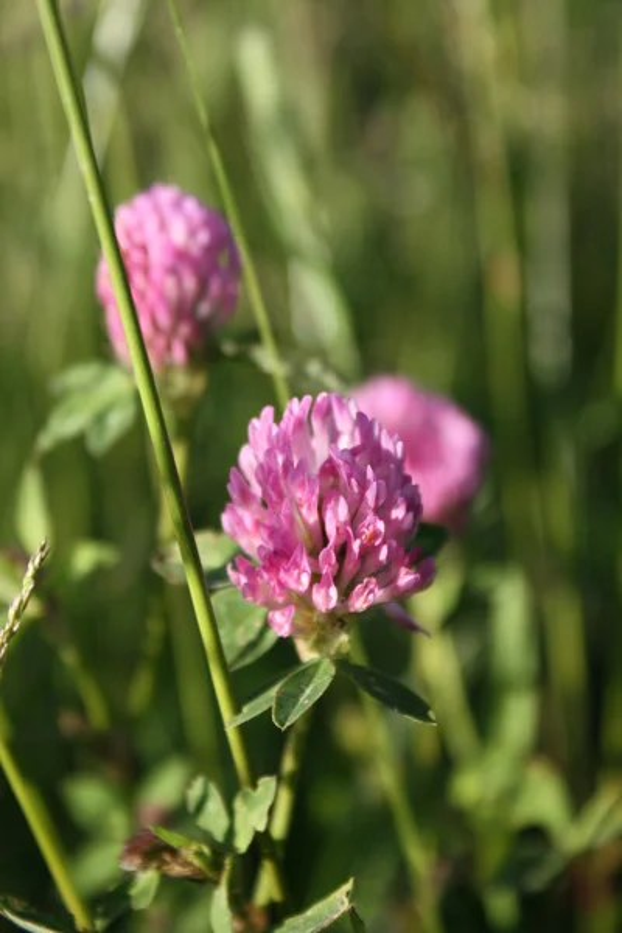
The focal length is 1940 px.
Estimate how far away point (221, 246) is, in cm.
25.6
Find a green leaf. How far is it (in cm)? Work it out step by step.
Pixel: (90, 406)
Edge pixels: (38, 450), (128, 375)
Apparent size = sqrt((128 - 38)^2 + (450 - 375)^2) = 117 px
Real size ≈ 1.6 cm
Distance = focal length * real size / apparent size = 1940 * 1.6 / 117 = 26.5 cm
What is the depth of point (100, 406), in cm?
25.8
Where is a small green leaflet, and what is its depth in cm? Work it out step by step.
Pixel: (387, 691)
Edge pixels: (336, 661), (434, 720)
Apparent size = sqrt((434 - 336)^2 + (720 - 661)^2) = 114 px
Real size ≈ 1.2 cm
Distance = focal length * real size / apparent size = 1940 * 1.2 / 114 = 20.4 cm
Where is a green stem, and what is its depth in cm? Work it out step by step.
Pixel: (181, 621)
Edge pixels: (171, 412), (199, 764)
Apparent size = sqrt((199 - 171)^2 + (764 - 412)^2) = 353 px
Real size ≈ 5.8 cm
Distance = focal length * real size / apparent size = 1940 * 5.8 / 353 = 31.9 cm
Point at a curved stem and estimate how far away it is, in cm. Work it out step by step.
Pixel: (285, 796)
Edge pixels: (260, 905), (310, 711)
Apparent size = sqrt((310 - 260)^2 + (905 - 711)^2) = 200 px
Real size ≈ 2.2 cm
Distance = focal length * real size / apparent size = 1940 * 2.2 / 200 = 21.3 cm
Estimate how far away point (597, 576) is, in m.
0.360
